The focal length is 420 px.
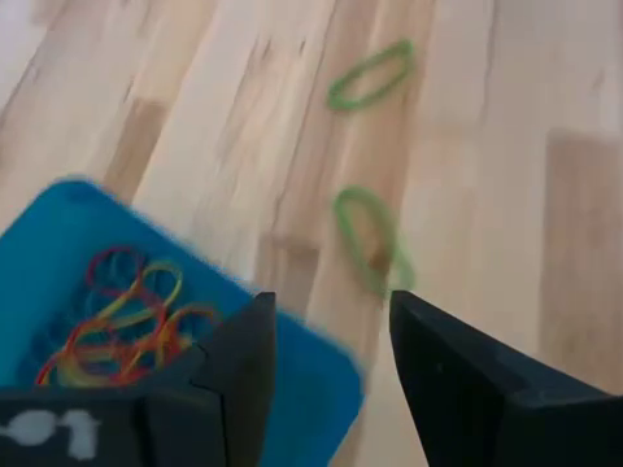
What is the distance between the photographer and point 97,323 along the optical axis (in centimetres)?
23.4

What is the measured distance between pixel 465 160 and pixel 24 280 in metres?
0.28

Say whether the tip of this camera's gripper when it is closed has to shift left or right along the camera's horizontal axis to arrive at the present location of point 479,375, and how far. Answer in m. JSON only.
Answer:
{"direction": "right", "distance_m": 0.019}

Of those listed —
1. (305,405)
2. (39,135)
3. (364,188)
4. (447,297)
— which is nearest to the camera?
(305,405)

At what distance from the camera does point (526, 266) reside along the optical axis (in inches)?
10.03

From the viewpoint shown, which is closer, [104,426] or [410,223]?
[104,426]

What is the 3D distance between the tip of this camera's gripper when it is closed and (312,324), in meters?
0.14

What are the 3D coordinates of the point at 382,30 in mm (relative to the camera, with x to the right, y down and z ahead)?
(55, -158, 330)

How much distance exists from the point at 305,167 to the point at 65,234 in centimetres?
15.1

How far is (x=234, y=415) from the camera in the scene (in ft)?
0.20

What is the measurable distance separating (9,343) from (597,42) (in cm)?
44.3

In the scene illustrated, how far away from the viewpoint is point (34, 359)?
23.4 cm

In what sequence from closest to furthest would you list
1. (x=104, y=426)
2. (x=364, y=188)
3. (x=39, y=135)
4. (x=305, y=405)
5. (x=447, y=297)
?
(x=104, y=426), (x=305, y=405), (x=447, y=297), (x=364, y=188), (x=39, y=135)

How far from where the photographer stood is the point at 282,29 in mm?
333

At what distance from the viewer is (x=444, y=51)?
1.048 ft

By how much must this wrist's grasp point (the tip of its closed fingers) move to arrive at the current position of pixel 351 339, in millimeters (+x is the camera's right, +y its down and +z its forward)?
(16, 41, 132)

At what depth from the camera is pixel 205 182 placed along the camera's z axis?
11.15 inches

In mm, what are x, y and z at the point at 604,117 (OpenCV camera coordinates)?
(201, -80, 293)

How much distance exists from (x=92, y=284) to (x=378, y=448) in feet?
0.62

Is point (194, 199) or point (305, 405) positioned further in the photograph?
point (194, 199)

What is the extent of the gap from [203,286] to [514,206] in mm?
200

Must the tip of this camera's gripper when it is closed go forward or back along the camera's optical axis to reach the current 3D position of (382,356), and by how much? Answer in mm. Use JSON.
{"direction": "forward", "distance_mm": 128}

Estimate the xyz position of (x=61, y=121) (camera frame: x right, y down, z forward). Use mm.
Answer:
(-187, -84, 307)

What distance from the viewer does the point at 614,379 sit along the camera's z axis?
23.0 centimetres

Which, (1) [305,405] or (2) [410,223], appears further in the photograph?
(2) [410,223]

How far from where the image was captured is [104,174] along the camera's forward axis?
0.947 ft

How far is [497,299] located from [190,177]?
0.689 feet
